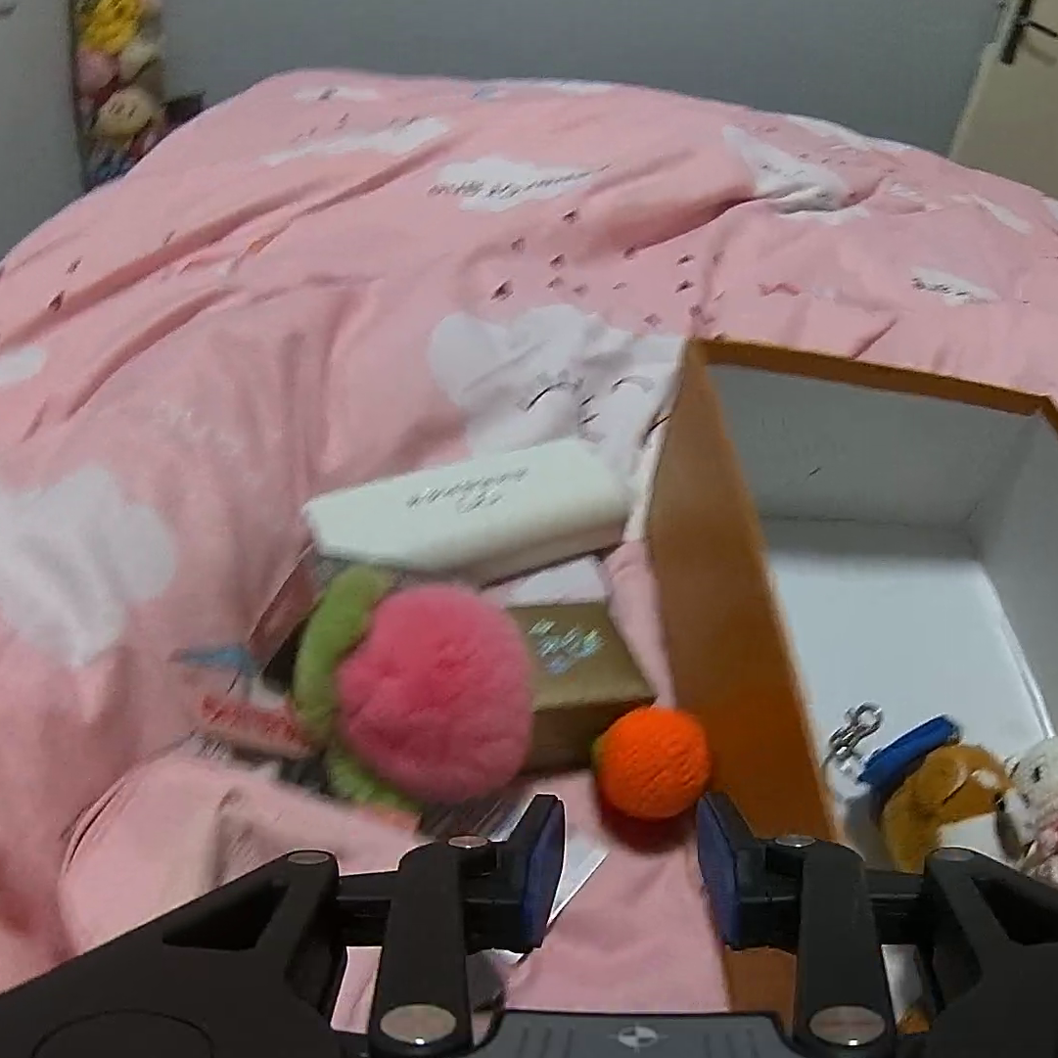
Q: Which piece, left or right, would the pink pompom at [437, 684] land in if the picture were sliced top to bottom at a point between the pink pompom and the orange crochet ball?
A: Left.
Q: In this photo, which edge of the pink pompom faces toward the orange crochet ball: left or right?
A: Right.
